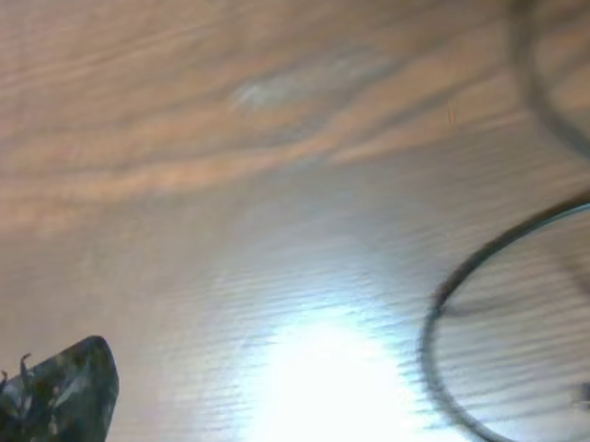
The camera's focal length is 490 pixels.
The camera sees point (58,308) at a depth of 314 mm.
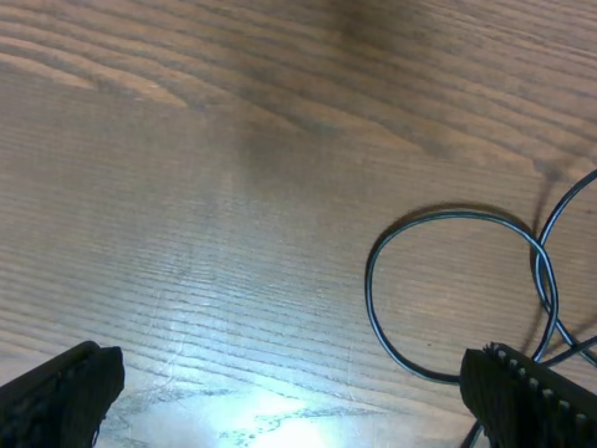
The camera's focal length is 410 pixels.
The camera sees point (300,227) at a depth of 271 mm.
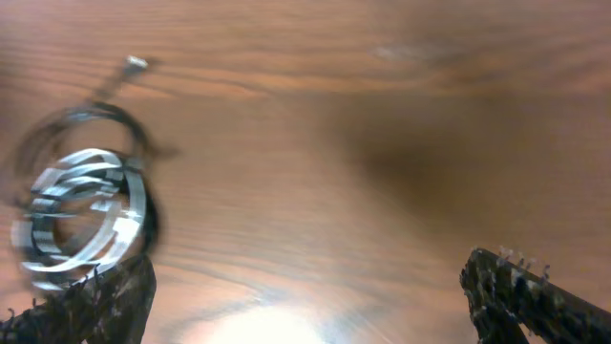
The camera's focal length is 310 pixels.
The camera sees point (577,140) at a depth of 248 mm.
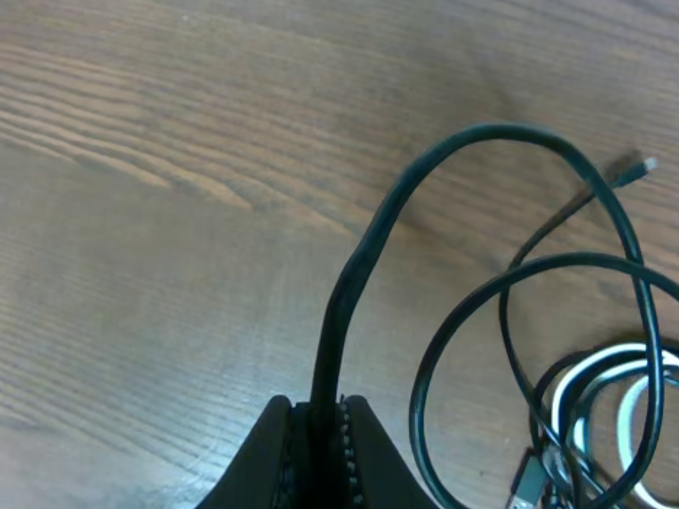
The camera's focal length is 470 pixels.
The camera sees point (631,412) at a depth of 302 mm.
